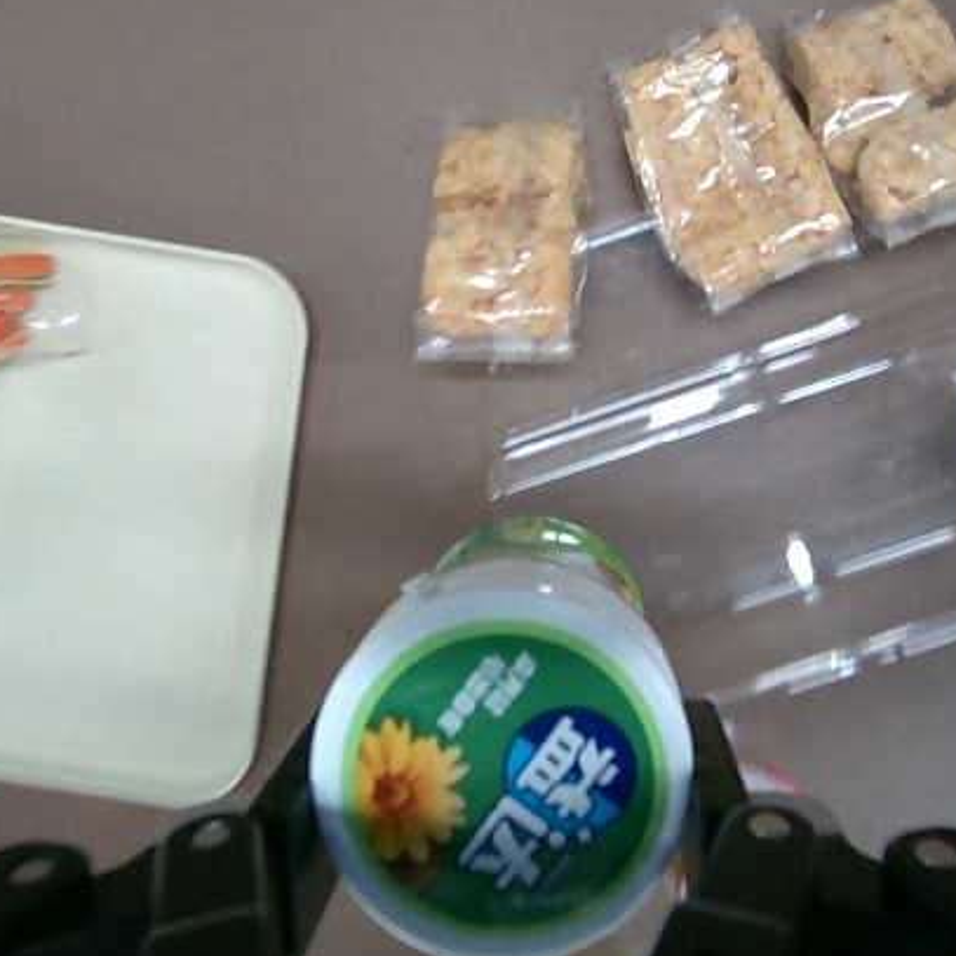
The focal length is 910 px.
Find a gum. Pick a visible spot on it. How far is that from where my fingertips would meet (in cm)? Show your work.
Where the fingertips would meet: at (522, 735), depth ≈ 15.5 cm
Gum: at (503, 771), depth ≈ 12.7 cm
Forward = object depth - fingertip depth = 12.7 - 15.5 = -2.8 cm
Right of the fingertips ≈ -0.1 cm
Down from the fingertips ≈ -0.4 cm
Straight-line distance = √(forward² + right² + down²) = √((-2.8)² + (-0.1)² + (-0.4)²) = 2.8 cm
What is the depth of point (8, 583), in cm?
43.3
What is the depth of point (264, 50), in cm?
40.6
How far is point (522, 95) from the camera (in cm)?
40.8
